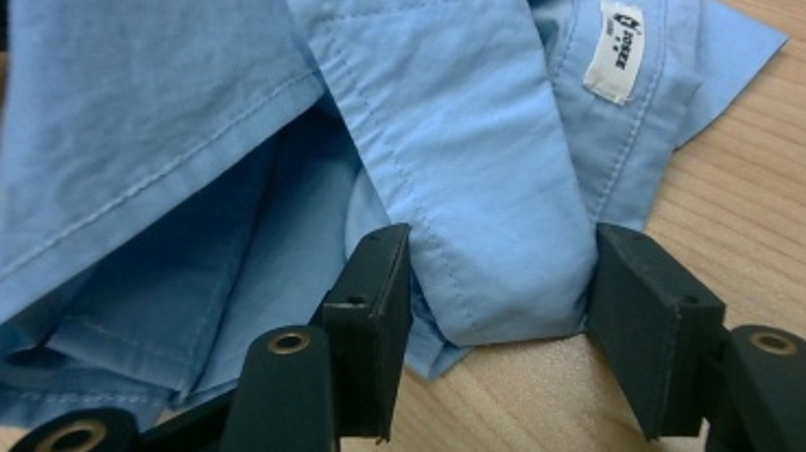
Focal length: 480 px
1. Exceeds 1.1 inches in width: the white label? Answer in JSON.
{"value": false}
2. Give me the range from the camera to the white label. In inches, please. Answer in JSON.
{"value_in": 5.0}
